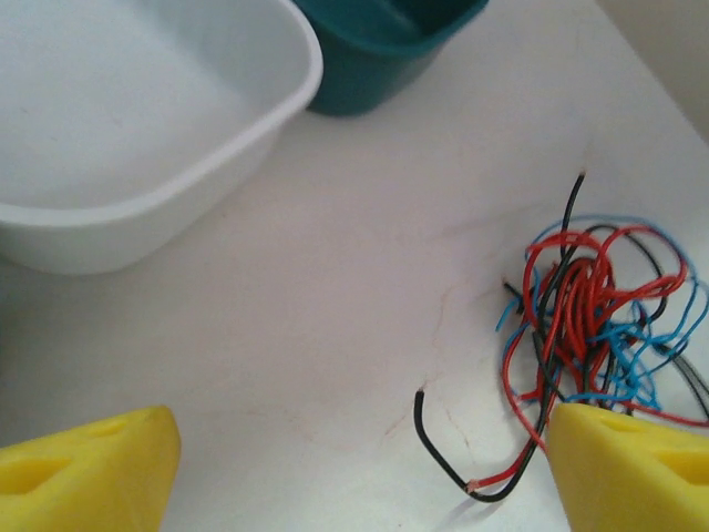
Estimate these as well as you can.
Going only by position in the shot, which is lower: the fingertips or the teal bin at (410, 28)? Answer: the fingertips
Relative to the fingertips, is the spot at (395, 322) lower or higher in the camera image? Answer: higher
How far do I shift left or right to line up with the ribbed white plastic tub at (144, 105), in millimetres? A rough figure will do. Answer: left 110
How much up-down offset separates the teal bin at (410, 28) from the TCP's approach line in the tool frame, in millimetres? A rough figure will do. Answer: up 92
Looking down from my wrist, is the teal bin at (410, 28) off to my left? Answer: no
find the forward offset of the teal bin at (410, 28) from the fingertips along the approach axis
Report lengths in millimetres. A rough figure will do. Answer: 307
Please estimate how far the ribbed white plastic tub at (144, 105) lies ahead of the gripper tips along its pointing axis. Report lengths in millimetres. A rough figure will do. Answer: 164
